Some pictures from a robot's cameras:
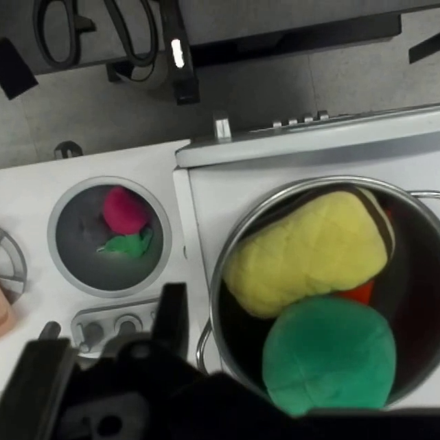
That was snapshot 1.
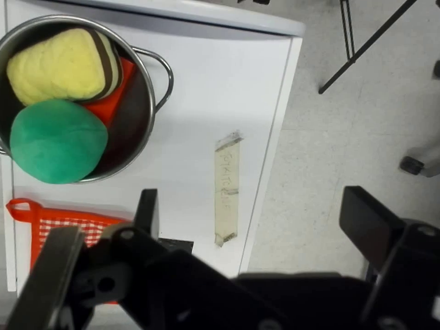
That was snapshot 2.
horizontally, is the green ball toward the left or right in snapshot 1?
right
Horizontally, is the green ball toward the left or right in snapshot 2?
left
